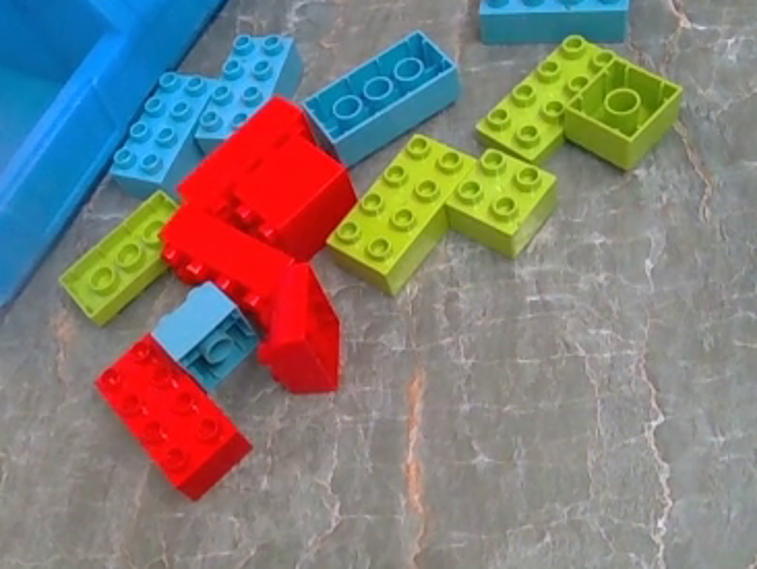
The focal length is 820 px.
Question: width of the small red lego near <176, 421>, in cm? No need to be exact. Return JSON.
Answer: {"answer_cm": 3}

Question: What's the straight distance from the small red lego near <176, 421> over to the light blue brick near <542, 1>, in cm? No need to be exact. Return JSON.
Answer: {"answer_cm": 24}

Question: What's the camera's distance to the small red lego near <176, 421>, in cm? No need to be exact. Return JSON.
Answer: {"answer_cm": 31}

